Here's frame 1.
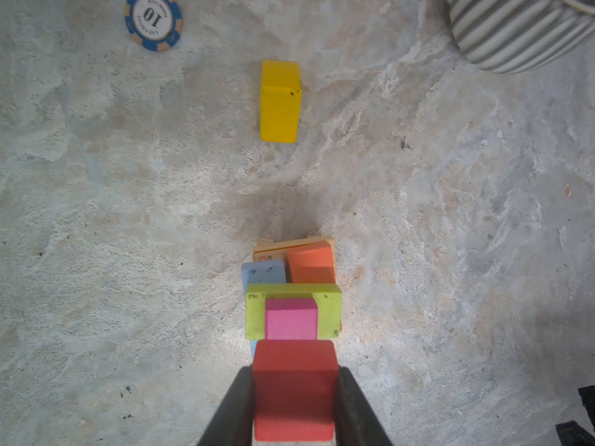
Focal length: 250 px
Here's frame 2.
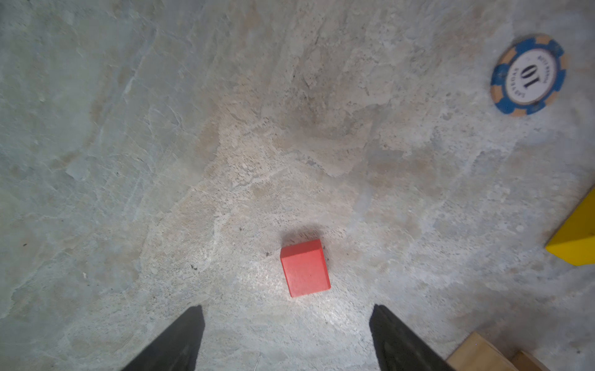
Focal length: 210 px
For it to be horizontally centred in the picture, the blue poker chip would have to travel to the left.
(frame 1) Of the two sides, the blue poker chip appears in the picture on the left.
